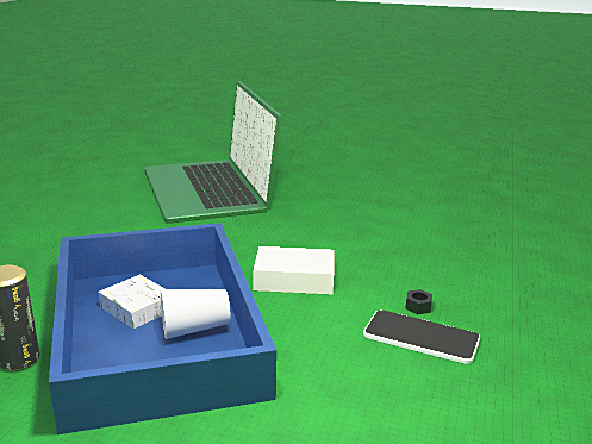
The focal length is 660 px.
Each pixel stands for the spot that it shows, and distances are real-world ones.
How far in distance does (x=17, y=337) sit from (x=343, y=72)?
6.736ft

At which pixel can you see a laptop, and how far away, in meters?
(224, 177), 1.496 meters

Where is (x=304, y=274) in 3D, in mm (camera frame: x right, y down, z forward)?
(13, 83, 1047)

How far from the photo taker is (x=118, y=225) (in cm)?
127.9

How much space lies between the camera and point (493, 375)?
0.879 metres

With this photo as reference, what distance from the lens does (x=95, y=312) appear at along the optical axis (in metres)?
0.987

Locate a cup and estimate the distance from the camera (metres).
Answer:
[193, 310], 0.905 metres

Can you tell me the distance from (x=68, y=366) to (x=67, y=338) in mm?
38

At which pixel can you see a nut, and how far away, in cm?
(418, 301), 100.8 cm

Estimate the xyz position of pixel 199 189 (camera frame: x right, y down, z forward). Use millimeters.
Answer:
(-208, -70, 1426)

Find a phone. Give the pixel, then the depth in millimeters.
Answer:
[423,336], 944 millimeters

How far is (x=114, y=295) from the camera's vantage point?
0.977 meters

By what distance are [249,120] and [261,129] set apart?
90 millimetres

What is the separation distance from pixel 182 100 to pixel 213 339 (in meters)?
1.400

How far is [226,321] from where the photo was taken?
93.1 cm

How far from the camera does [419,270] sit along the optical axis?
1142 mm

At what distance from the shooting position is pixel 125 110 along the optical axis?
2.058 m

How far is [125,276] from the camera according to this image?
1089mm
